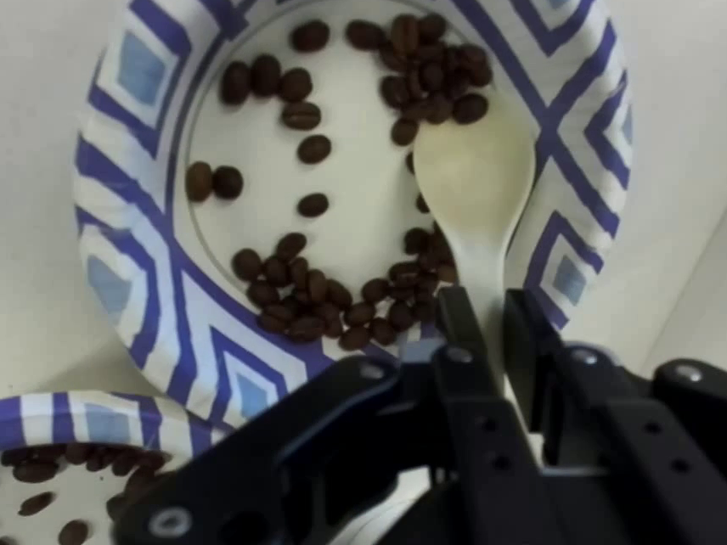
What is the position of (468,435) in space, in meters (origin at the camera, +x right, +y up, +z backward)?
(0.016, -0.025, -0.095)

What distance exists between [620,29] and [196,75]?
0.475 ft

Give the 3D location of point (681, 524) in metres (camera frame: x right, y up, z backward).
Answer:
(0.038, -0.030, -0.075)

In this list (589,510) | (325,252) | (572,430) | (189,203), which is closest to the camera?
(589,510)

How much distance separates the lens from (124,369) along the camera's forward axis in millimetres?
190

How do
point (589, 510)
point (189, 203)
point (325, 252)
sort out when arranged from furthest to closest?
point (325, 252) > point (189, 203) > point (589, 510)

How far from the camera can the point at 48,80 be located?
155mm

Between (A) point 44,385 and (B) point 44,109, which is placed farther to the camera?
(A) point 44,385

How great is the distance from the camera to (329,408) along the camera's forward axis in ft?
0.36

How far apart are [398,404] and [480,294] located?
0.06 meters

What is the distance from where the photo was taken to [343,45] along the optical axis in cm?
17.6

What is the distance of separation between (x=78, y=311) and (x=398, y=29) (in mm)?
121

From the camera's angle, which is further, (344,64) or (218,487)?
(344,64)

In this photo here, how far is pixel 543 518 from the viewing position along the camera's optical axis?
75 millimetres

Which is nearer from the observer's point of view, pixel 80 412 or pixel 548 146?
pixel 80 412

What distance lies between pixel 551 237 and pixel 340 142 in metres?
0.07

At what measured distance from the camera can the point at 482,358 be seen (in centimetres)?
12.8

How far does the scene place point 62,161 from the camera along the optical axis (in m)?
0.16

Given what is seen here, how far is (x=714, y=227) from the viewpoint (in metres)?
0.27

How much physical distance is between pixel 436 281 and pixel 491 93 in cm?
6.2

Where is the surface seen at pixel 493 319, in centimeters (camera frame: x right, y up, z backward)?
(3.5, -1.3, -16.9)

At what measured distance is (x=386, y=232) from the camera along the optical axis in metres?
0.20

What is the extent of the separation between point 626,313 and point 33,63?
0.23 metres
